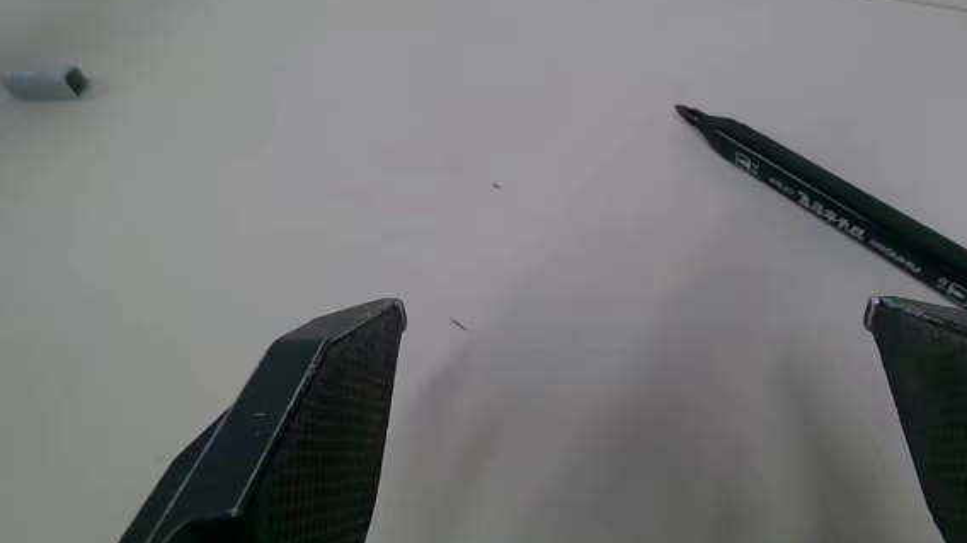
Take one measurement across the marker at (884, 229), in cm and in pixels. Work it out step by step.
Actual size ≈ 1.1 cm
Endpoints: (873, 250), (896, 210)
Size in pixels = √((896 - 873)² + (250 - 210)²) = 46 px
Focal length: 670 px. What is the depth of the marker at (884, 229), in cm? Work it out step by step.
Distance = focal length × actual size / size in pixels = 670 × 1.1 / 46 = 16.0 cm
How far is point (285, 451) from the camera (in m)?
0.06
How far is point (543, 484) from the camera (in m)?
0.14
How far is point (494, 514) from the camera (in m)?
0.14
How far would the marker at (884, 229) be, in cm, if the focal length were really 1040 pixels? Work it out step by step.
Distance = focal length × actual size / size in pixels = 1040 × 1.1 / 46 = 24.9 cm
